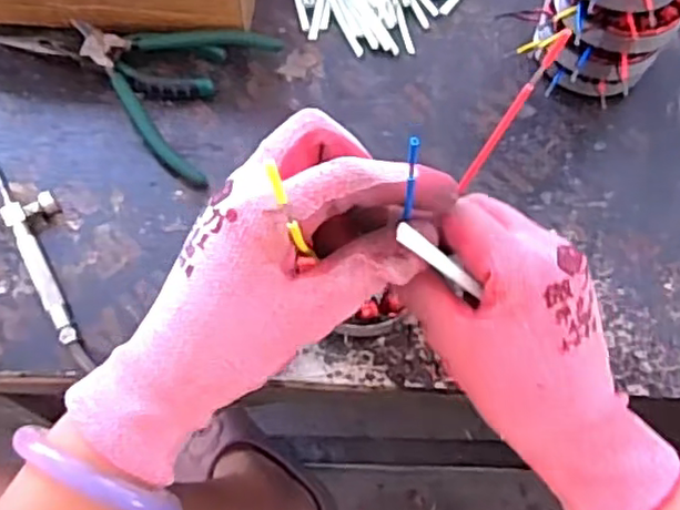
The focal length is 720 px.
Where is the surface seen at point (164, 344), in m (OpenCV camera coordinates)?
(-0.063, 0.032, 0.268)

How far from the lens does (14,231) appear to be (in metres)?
0.468

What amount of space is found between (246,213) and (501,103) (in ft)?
1.056

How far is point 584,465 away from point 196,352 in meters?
0.153

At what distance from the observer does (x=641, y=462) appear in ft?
0.919

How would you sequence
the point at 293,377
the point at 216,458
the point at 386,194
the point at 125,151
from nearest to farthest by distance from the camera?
the point at 386,194 → the point at 293,377 → the point at 125,151 → the point at 216,458

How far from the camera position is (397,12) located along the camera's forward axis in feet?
1.815

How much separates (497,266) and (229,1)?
320 millimetres

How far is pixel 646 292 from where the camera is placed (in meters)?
0.467

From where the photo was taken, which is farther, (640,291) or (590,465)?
(640,291)

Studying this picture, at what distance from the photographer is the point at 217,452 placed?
2.454 ft

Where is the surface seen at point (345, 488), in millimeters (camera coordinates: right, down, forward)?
(9, 296, 941)

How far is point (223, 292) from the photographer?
0.261 metres

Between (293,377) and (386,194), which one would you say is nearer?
(386,194)

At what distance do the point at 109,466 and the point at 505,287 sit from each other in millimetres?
158

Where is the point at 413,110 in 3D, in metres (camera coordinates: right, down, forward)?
(0.055, -0.109, 0.526)

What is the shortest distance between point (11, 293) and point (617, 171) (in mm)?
417

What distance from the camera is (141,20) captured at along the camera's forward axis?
20.30 inches

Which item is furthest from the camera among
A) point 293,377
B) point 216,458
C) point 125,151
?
point 216,458

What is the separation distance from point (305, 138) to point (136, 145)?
263mm

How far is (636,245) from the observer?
483mm

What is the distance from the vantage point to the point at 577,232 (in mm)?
485

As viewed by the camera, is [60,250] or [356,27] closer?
[60,250]
